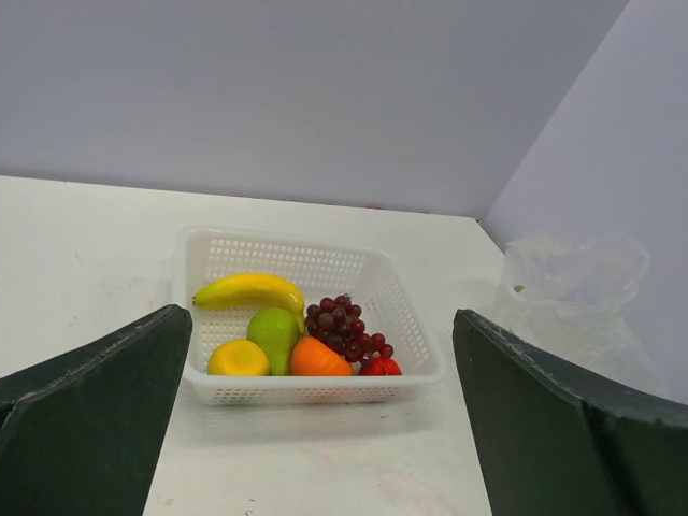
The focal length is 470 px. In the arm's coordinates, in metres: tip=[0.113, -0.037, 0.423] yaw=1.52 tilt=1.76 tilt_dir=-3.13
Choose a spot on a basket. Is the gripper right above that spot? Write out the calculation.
Basket: at (311, 388)
Spot straight below the gripper: below the picture
Gap right in the picture ~ 0.100 m
Gap up in the picture ~ 0.231 m
Picture right, in the arm's axes = (cos(yaw), sin(yaw)) = (cos(1.52), sin(1.52)) = (0.051, 0.999)
Picture up, in the arm's axes = (-sin(yaw), cos(yaw)) = (-0.999, 0.051)
Move = gap right * picture right + gap up * picture up = 0.100 * (0.051, 0.999) + 0.231 * (-0.999, 0.051) = (-0.226, 0.112) m
Target = tip + move = (0.113, -0.037) + (-0.226, 0.112) = (-0.113, 0.075) m
Distance to move = sqrt((-0.226)**2 + 0.112**2) = 0.252 m
Lined up (within 0.02 m)? 0.252 >= 0.02, so no
